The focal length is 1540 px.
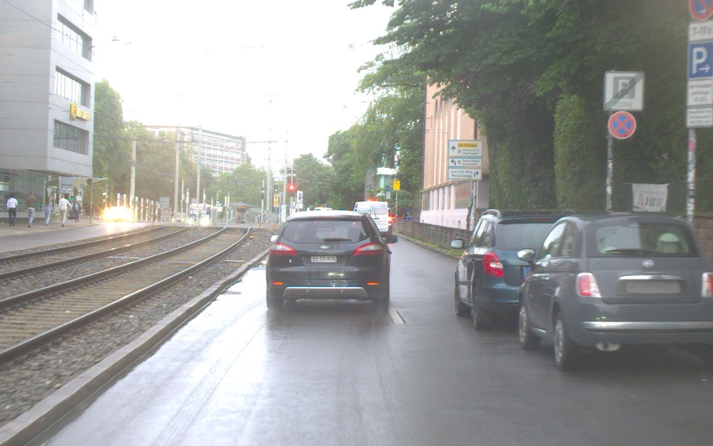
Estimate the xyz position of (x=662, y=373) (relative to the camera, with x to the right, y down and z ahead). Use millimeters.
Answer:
(2805, 1367, 14104)

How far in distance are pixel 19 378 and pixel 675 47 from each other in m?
21.0

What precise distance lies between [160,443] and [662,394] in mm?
5751

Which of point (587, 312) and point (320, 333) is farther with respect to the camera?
point (320, 333)

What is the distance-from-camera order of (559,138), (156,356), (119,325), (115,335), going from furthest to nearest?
(559,138) → (119,325) → (115,335) → (156,356)

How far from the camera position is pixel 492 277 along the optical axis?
19.2m

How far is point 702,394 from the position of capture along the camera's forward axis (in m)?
12.8

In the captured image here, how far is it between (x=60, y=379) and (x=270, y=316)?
8.60 m

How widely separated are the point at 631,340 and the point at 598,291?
0.54 metres

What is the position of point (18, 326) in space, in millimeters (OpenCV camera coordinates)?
(-4072, 1239, 18436)

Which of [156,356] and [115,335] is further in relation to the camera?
[115,335]

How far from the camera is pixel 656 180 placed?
32.4 meters

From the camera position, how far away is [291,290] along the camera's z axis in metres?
21.5

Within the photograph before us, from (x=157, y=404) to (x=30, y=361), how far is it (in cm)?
284

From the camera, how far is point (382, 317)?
21401mm

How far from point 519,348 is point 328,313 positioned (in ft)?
17.5

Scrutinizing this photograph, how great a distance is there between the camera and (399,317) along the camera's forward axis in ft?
67.4

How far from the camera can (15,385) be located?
12.6 meters

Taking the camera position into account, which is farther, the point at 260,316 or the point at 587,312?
the point at 260,316

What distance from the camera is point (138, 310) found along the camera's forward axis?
21.6 m

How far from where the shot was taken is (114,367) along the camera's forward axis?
44.1 ft

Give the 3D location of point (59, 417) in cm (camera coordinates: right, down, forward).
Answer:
(-204, 133, 1050)

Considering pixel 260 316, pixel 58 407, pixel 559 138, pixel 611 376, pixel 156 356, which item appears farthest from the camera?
pixel 559 138
